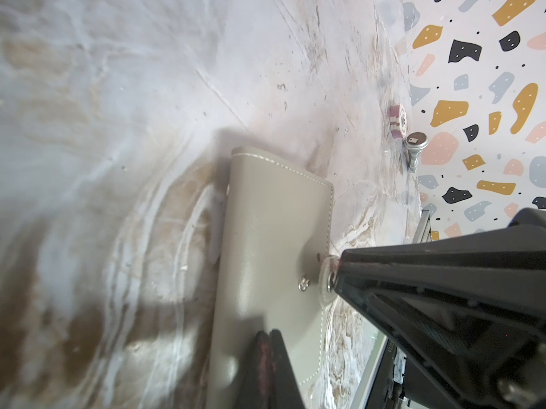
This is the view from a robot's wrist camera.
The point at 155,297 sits 7.7 centimeters from the camera.
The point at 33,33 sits 5.7 centimeters from the camera.
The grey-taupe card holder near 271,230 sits 9.9 centimeters from the camera.
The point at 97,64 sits 6.7 centimeters from the camera.
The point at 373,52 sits 24.5 centimeters from the camera.
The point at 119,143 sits 7.0 centimeters from the camera.
